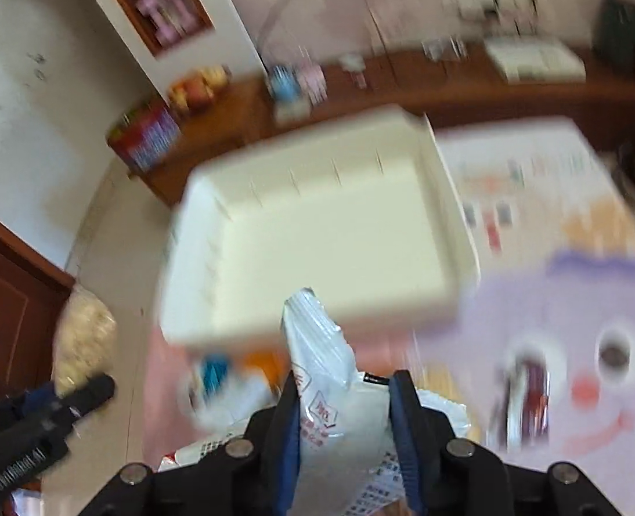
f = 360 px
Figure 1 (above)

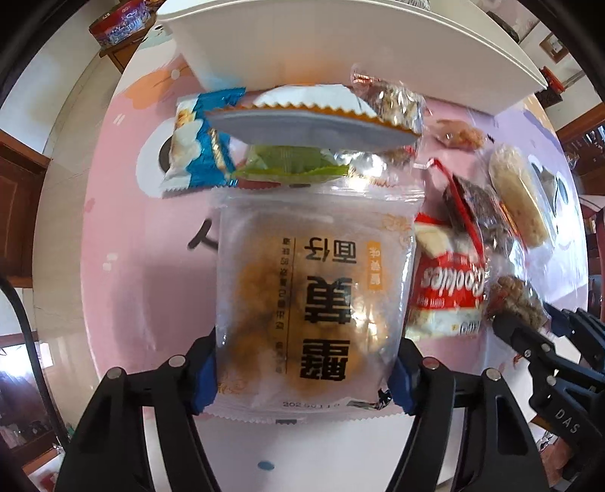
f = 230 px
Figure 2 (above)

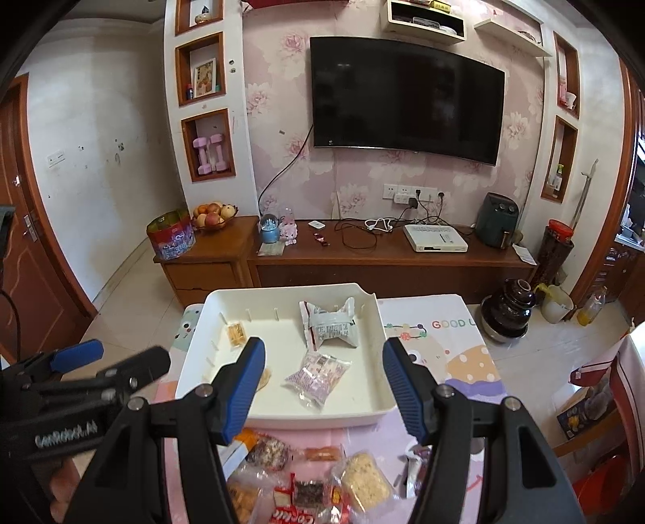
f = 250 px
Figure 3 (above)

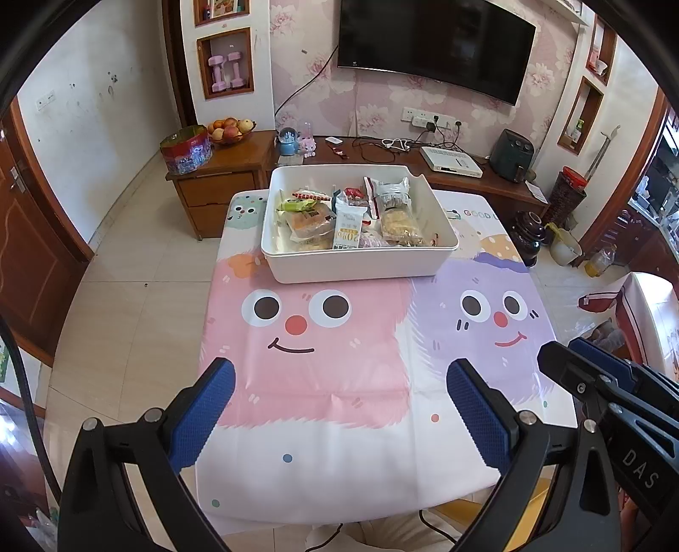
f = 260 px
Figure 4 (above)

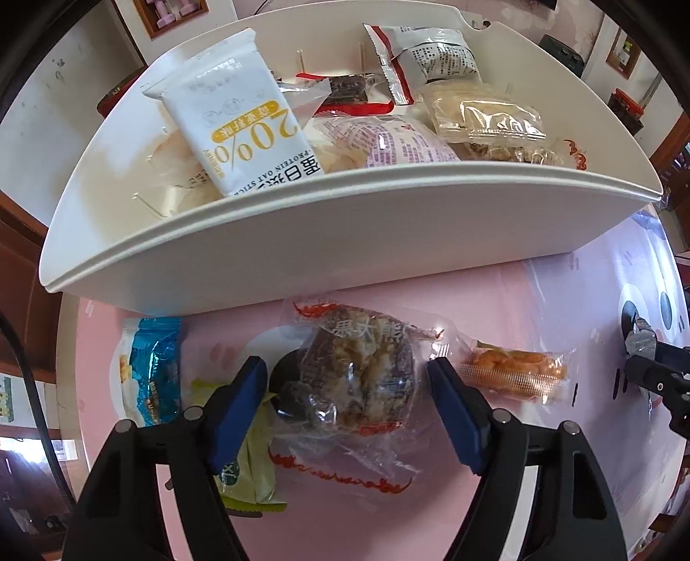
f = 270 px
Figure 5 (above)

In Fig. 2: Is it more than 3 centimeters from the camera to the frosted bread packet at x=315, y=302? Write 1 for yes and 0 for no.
1

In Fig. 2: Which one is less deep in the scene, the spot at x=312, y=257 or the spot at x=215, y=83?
the spot at x=312, y=257

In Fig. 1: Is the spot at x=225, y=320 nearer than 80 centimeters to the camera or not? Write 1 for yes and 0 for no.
1

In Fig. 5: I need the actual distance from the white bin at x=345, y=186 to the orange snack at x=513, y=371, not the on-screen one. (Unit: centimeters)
10.4 centimeters

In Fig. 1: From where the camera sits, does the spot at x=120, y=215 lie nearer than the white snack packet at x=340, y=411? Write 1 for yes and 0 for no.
0

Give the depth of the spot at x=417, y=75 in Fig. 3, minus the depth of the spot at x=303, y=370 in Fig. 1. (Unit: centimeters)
73.6 centimeters

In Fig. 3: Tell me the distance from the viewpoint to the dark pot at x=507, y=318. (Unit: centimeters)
104.9 centimeters

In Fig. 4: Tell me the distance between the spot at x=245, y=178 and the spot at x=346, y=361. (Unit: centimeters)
99.6 centimeters

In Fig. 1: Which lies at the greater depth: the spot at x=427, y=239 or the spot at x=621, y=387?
the spot at x=427, y=239

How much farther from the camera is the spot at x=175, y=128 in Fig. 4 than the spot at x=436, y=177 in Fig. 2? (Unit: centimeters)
197.9 centimeters

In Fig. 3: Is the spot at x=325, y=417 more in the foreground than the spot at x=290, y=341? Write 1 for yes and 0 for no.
1

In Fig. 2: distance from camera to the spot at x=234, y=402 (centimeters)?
7.5 centimeters

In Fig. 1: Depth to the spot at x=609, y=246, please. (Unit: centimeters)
30.1 centimeters

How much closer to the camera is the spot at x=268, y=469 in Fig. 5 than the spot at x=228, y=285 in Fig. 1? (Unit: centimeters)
34.7 centimeters

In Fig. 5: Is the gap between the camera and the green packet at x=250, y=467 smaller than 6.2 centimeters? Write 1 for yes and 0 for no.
0

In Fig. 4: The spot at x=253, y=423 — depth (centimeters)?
30.9 centimeters

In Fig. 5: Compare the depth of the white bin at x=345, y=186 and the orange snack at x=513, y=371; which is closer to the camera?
the white bin

